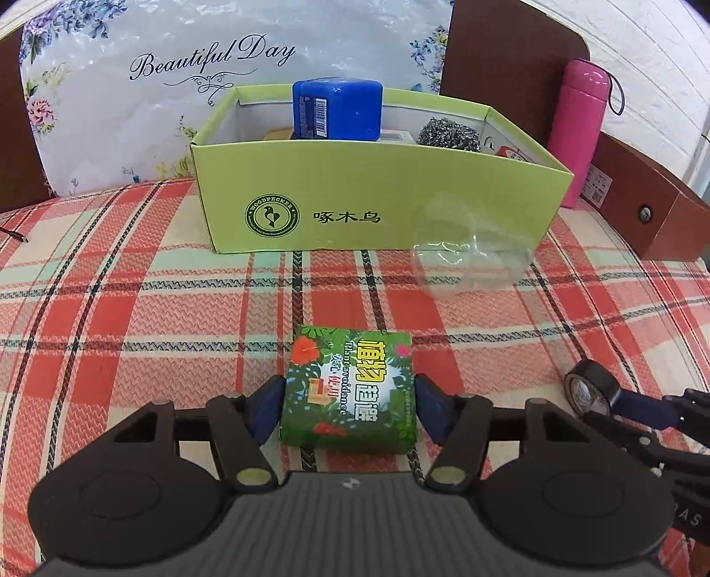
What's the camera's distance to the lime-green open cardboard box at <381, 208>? Roughly 21.6 centimetres.
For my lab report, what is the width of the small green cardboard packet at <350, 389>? Roughly 5.3 centimetres.
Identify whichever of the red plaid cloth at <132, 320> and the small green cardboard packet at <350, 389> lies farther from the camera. The red plaid cloth.
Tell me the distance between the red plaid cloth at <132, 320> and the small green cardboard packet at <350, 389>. Roughly 15.0 centimetres.
